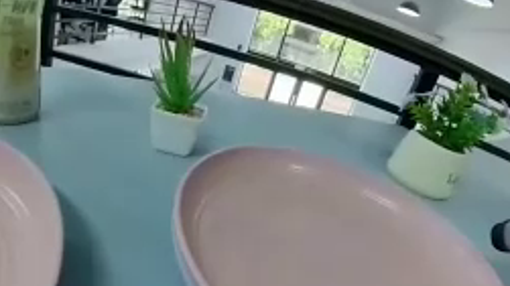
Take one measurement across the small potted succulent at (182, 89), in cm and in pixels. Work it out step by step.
True span ≈ 5.2 cm
Endpoints: (153, 84), (205, 93)
Span in the image = √((205 − 153)² + (93 − 84)²) = 53 px
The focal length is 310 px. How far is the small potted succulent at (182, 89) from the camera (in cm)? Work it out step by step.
Distance = focal length × true span ÷ span in the image = 310 × 5.2 ÷ 53 = 30.4 cm
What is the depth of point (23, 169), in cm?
16.7
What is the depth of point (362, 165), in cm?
44.6
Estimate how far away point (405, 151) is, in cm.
43.6
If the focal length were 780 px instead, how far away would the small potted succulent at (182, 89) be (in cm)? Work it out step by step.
Distance = focal length × true span ÷ span in the image = 780 × 5.2 ÷ 53 = 76.5 cm
